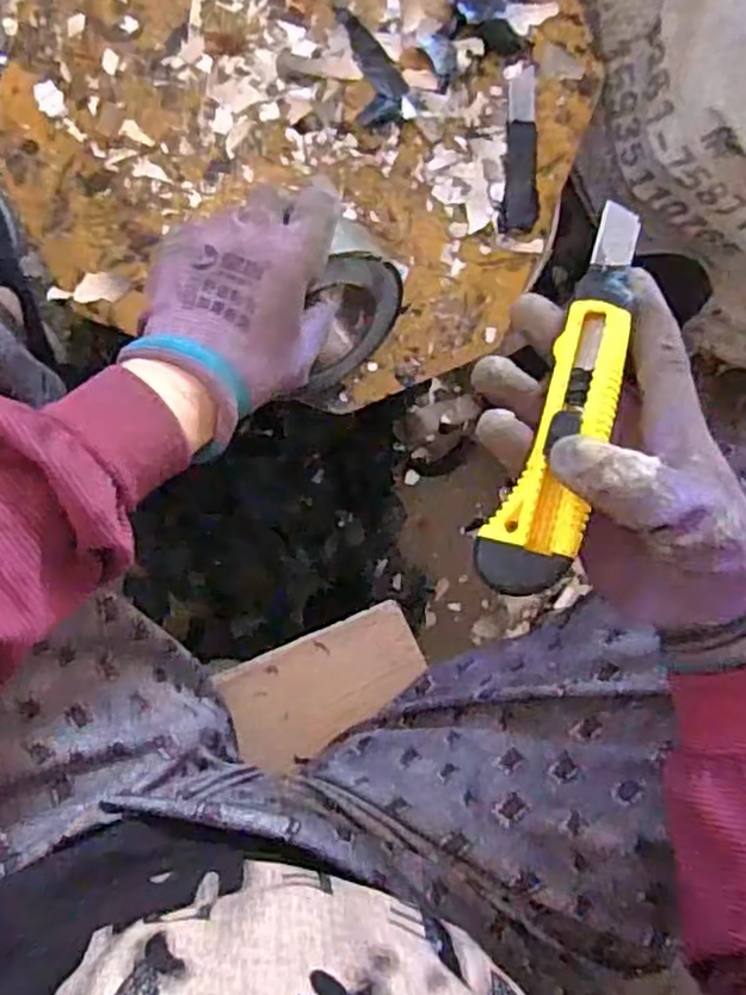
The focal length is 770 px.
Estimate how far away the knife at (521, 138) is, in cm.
51.6
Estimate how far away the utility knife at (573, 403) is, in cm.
35.5
